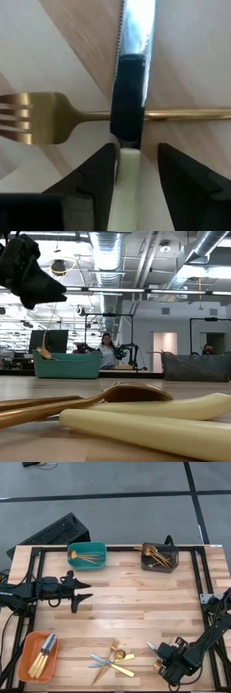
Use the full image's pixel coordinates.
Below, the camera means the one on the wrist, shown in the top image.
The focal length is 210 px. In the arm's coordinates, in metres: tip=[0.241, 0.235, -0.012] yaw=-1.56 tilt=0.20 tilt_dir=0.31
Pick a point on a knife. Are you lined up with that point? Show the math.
Knife: at (138, 38)
Where the gripper would land: (138, 151)
Gap right in the image ≈ -0.001 m
Gap up in the image ≈ 0.054 m
Image right, in the arm's axes = (cos(yaw), sin(yaw)) = (cos(-1.56), sin(-1.56)) = (0.011, -1.000)
Image up, in the arm's axes = (-sin(yaw), cos(yaw)) = (1.000, 0.011)
Move = gap right × image right + gap up × image up = -0.001 × (0.011, -1.000) + 0.054 × (1.000, 0.011) = (0.054, 0.002) m
Goal = tip + move = (0.241, 0.235) + (0.054, 0.002) = (0.295, 0.237) m
Length of the move = √(0.054² + 0.002²) = 0.054 m
Lined up (within 0.02 m)? 0.054 ≥ 0.02, so no
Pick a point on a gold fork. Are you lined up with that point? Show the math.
Gold fork: at (28, 119)
Where the gripper would land: (138, 151)
Gap right in the image ≈ -0.050 m
Gap up in the image ≈ 0.020 m
Image right, in the arm's axes = (cos(yaw), sin(yaw)) = (cos(-1.56), sin(-1.56)) = (0.011, -1.000)
Image up, in the arm's axes = (-sin(yaw), cos(yaw)) = (1.000, 0.011)
Move = gap right × image right + gap up × image up = -0.050 × (0.011, -1.000) + 0.020 × (1.000, 0.011) = (0.019, 0.050) m
Goal = tip + move = (0.241, 0.235) + (0.019, 0.050) = (0.260, 0.285) m
Length of the move = √(0.019² + 0.050²) = 0.053 m
Lined up (within 0.02 m)? 0.053 ≥ 0.02, so no
